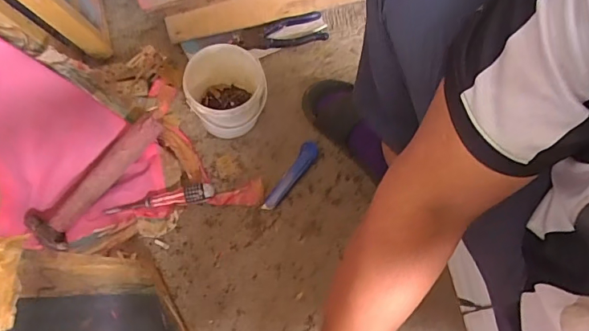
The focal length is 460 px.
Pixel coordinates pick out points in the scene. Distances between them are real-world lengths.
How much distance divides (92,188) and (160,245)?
143mm

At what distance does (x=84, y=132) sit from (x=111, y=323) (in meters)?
0.364

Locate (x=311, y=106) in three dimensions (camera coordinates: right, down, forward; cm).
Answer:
(3.0, -10.1, 79.2)

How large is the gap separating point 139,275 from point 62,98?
30.7cm

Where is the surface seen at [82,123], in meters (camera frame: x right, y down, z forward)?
(-0.345, -0.069, 0.752)

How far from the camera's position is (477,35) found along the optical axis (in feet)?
1.078

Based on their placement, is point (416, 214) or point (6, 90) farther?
point (6, 90)

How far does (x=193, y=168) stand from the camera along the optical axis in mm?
781

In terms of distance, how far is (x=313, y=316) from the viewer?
72.5 centimetres

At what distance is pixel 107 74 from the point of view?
0.790 meters

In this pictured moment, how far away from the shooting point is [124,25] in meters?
0.891

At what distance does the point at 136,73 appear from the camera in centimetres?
80.6

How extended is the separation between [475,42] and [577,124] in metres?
0.088

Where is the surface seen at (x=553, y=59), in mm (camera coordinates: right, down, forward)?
(158, -65, 282)

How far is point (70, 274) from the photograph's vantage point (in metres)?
0.483

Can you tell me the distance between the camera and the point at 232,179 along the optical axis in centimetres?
79.8

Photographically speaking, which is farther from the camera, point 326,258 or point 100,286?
point 326,258

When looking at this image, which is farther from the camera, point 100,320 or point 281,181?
point 281,181

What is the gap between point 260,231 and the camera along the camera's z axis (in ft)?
2.503

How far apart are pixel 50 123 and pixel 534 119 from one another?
689 mm

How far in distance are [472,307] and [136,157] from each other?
1.855ft

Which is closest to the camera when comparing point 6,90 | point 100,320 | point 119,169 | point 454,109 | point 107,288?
point 454,109

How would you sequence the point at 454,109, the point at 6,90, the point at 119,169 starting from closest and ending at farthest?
1. the point at 454,109
2. the point at 6,90
3. the point at 119,169
